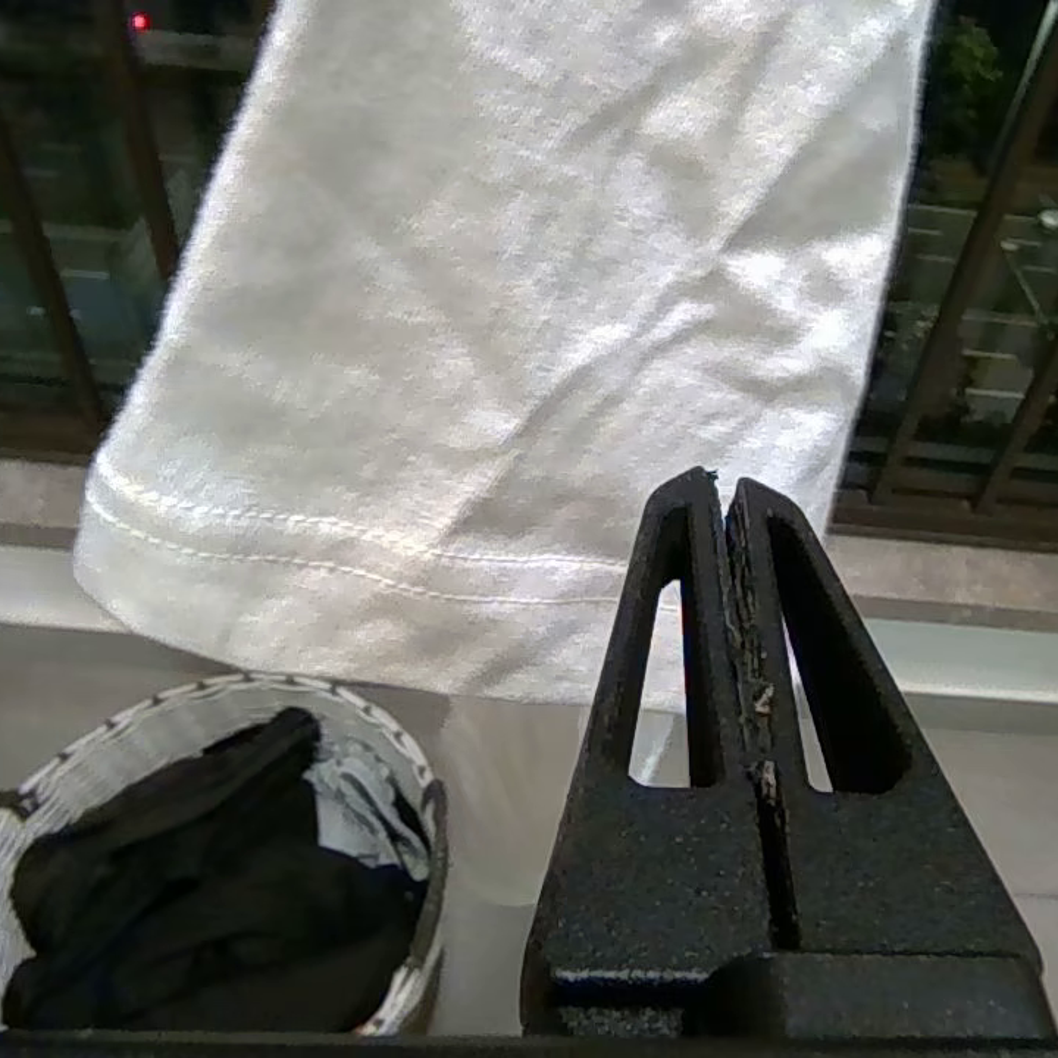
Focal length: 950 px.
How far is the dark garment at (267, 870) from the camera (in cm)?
73.0
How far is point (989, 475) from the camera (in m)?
1.092
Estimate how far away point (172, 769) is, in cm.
81.4
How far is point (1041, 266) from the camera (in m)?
0.940
